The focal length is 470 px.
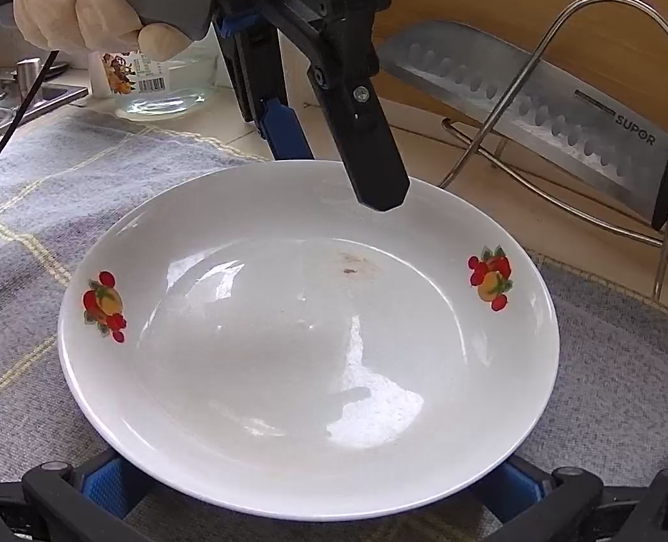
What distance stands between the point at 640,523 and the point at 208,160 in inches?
11.66

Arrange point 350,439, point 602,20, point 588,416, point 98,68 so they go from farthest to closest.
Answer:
point 98,68, point 602,20, point 588,416, point 350,439

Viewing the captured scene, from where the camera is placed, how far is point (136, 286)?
0.162 m

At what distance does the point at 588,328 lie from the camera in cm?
20.4

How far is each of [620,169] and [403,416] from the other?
0.565 feet

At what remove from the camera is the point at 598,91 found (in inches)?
7.92

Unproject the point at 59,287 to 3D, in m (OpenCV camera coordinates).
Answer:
(-0.134, 0.005, 0.207)

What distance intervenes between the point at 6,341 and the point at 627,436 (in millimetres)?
270

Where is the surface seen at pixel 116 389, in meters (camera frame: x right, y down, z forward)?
(-0.061, 0.032, 0.121)

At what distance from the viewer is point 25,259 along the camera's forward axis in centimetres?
20.9

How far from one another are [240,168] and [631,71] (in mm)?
198

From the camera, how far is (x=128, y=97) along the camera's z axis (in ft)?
1.206

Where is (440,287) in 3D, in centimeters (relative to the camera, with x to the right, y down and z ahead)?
(4.2, 0.6, 18.6)

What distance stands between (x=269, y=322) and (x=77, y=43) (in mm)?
142

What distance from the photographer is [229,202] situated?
0.198 m

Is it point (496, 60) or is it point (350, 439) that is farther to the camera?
point (496, 60)

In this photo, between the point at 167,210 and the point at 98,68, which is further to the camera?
the point at 98,68

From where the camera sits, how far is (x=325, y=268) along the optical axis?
19.5cm

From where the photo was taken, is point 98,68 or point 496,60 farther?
point 98,68

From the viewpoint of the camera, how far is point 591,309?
0.697 feet

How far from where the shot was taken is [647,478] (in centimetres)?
14.1

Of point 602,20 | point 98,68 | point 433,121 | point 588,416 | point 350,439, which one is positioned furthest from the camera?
point 98,68

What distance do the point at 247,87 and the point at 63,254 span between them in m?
0.128
